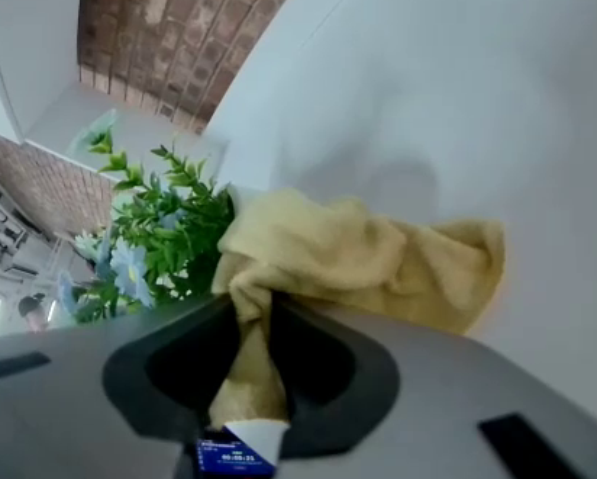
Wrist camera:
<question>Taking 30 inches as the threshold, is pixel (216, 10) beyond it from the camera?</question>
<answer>no</answer>
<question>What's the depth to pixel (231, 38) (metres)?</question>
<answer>It's 0.356 metres away.</answer>
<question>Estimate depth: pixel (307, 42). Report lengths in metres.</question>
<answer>Maybe 0.322 metres.</answer>
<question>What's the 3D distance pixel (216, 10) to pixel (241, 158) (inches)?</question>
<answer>Estimated: 13.9 inches.</answer>
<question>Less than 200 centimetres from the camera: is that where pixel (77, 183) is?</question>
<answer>yes</answer>
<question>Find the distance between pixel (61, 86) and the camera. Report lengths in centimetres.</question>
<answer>Looks like 26.2 centimetres.</answer>
